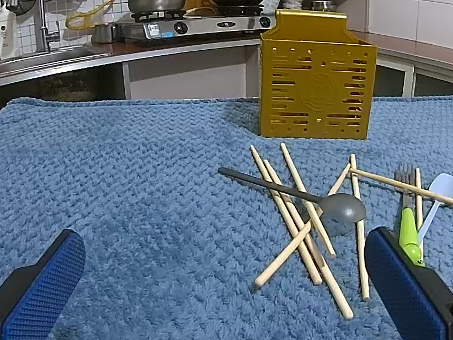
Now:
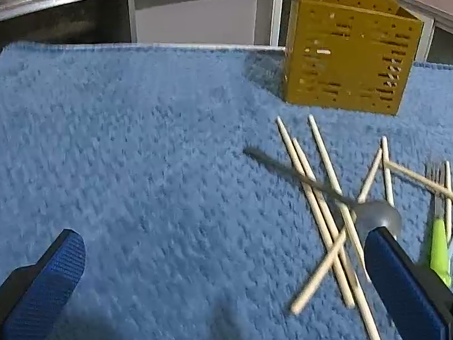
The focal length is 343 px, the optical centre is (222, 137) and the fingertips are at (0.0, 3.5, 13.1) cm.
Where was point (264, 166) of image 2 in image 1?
[236, 181]
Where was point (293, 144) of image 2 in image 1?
[264, 164]
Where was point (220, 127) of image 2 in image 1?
[198, 155]
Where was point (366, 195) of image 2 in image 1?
[332, 195]
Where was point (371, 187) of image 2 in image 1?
[337, 191]
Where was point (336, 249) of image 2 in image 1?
[302, 237]
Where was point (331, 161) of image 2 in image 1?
[299, 174]
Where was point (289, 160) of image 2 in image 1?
[260, 175]
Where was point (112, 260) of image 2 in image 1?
[94, 252]
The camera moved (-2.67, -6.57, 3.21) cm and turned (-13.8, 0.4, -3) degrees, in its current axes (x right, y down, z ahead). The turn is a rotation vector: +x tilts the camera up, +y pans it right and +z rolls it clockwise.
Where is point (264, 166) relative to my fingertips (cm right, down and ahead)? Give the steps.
Same point in image 1: (236, 181)
Lens distortion: small
With the camera's turn undone = (236, 181) rotated by (13.8, -0.4, 3) degrees = (233, 99)
Shift in y = 99 - 166 = -67 px
Pixels from centre = 99 - 137 = -38 px
Depth = (focal length × move down - pixels from centre × move ahead) / shift = (343 × (-6.57) - (-38) × 3.21) / (-67) = (-2253.51 - (-121.98)) / (-67) = -2131.53 / (-67) = 31.8 cm
Right of the camera = (x - centre x) × depth / focal length = (264 - 222) × 31.8 / 343 = 3.9 cm
Down from the camera = (y - centre y) × depth / focal length = (166 - 137) × 31.8 / 343 = 2.7 cm
From the fingertips = (right, down, depth) - fingertips = (3.9, 2.7, 31.8) - (0.0, 3.5, 13.1) = (3.9, -0.8, 18.7) cm
Between the fingers? no
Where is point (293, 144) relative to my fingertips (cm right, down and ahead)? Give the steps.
Same point in image 1: (264, 164)
Lens distortion: small
With the camera's turn undone = (264, 164) rotated by (13.8, -0.4, 3) degrees = (263, 83)
Shift in y = 83 - 144 = -61 px
Pixels from centre = 83 - 137 = -54 px
Depth = (focal length × move down - pixels from centre × move ahead) / shift = (343 × (-6.57) - (-54) × 3.21) / (-61) = (-2253.51 - (-173.34)) / (-61) = -2080.17 / (-61) = 34.1 cm
Right of the camera = (x - centre x) × depth / focal length = (293 - 222) × 34.1 / 343 = 7.1 cm
Down from the camera = (y - centre y) × depth / focal length = (144 - 137) × 34.1 / 343 = 0.7 cm
From the fingertips = (right, down, depth) - fingertips = (7.1, 0.7, 34.1) - (0.0, 3.5, 13.1) = (7.1, -2.8, 21.0) cm
Between the fingers? no
